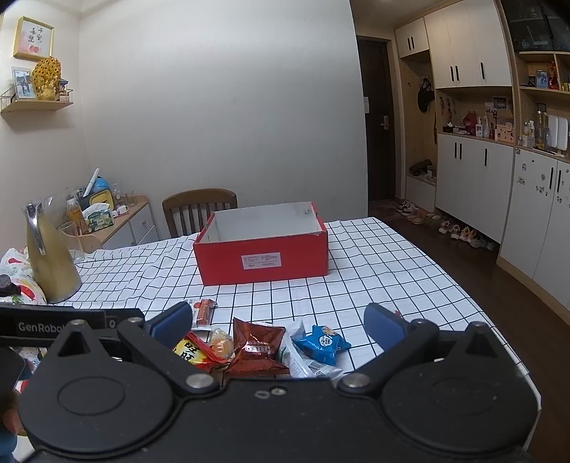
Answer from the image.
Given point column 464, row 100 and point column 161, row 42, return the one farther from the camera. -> point column 464, row 100
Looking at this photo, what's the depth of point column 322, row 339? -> 341 millimeters
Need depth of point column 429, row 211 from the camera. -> 2577 millimeters
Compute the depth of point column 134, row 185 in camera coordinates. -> 1320 millimeters
